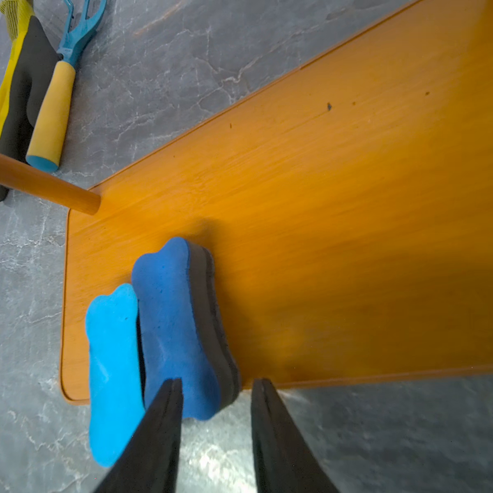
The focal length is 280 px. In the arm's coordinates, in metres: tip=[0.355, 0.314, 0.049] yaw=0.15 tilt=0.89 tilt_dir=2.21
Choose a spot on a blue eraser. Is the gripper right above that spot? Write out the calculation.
Blue eraser: pixel (183, 334)
Where the gripper would land: (233, 390)
Offset right in the image ~ -0.018 m
Offset up in the image ~ 0.019 m
Image right, in the arm's axes = (cos(yaw), sin(yaw)) = (cos(0.15), sin(0.15)) = (0.989, 0.149)
Image up, in the arm's axes = (-sin(yaw), cos(yaw)) = (-0.149, 0.989)
Move = offset right * image right + offset up * image up = -0.018 * (0.989, 0.149) + 0.019 * (-0.149, 0.989) = (-0.021, 0.016) m
Goal = tip + move = (0.355, 0.314) + (-0.021, 0.016) = (0.334, 0.330) m
Length of the move = sqrt((-0.021)**2 + 0.016**2) = 0.026 m
Lined up (within 0.02 m)? 0.026 >= 0.02, so no
